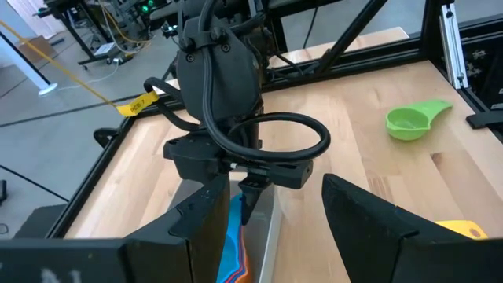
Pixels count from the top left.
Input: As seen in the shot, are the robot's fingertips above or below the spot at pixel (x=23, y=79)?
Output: below
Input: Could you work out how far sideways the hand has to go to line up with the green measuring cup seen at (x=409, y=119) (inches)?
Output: right 9
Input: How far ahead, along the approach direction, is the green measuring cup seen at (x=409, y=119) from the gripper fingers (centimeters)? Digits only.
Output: 29
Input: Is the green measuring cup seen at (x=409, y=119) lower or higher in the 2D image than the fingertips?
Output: higher
